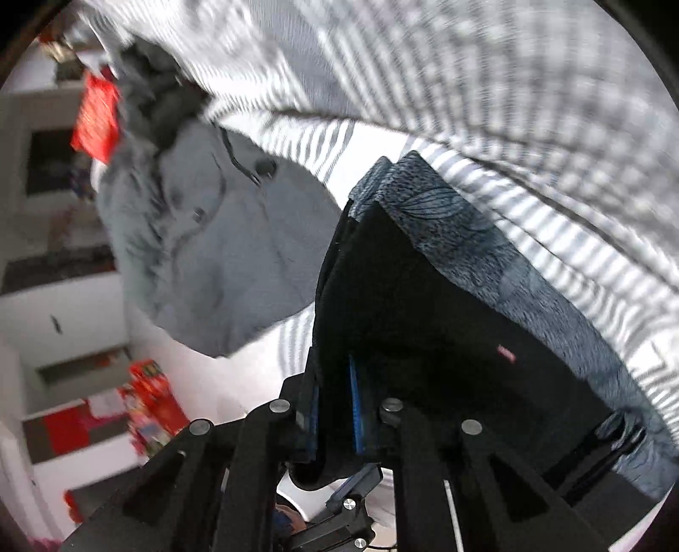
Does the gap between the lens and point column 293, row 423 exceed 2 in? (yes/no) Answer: yes
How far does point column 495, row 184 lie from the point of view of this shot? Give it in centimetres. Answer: approximately 15.3 cm
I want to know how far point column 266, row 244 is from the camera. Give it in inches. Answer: approximately 12.8 in
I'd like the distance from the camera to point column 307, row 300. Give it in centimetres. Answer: approximately 29.7 cm
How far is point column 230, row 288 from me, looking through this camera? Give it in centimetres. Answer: approximately 36.8 cm
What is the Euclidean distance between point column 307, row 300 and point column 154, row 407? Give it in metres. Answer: approximately 3.019 m
